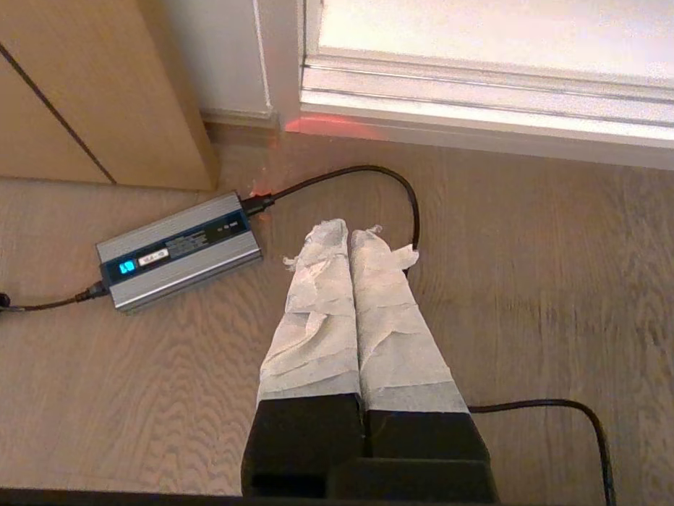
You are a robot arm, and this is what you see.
What is the distance between the camera and the surface at (179, 361) (meters)? 0.697 m.
Straight-line distance, the wood floor at pixel (594, 281) to the surface at (239, 446) (meters)? 0.609 m.
What distance separates the wood floor at pixel (594, 281) from the camera (meters)? 0.787 m.
The surface at (643, 400) — depth (meters)? 0.732 m.
What depth would a depth sensor at the camera report for the surface at (169, 252) (meters)? 0.687 m.
Estimate how far from the lens the surface at (239, 238) is. Give it in meters. 0.704 m.
At what distance from the camera does the surface at (11, 331) appear (meters)? 0.688 m.
How far away from the viewer does the surface at (621, 392) sit (meters)? 0.733 m.
